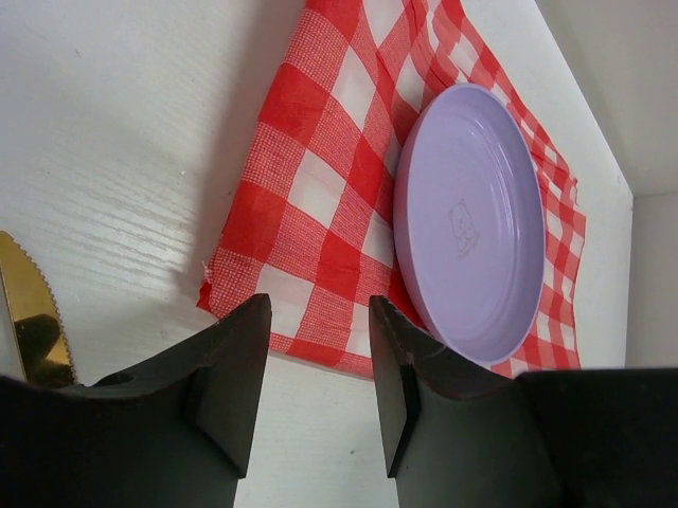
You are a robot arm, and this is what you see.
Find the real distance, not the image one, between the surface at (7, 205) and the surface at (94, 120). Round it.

~0.04 meters.

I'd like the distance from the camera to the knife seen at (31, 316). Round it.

~0.14 meters.

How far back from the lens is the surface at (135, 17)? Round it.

~0.16 meters.

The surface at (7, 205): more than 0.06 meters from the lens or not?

Yes.

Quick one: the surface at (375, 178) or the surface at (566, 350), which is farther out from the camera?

The surface at (566, 350).

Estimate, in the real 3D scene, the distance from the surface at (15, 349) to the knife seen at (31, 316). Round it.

~0.01 meters.

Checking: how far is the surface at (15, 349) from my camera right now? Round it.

~0.14 meters.

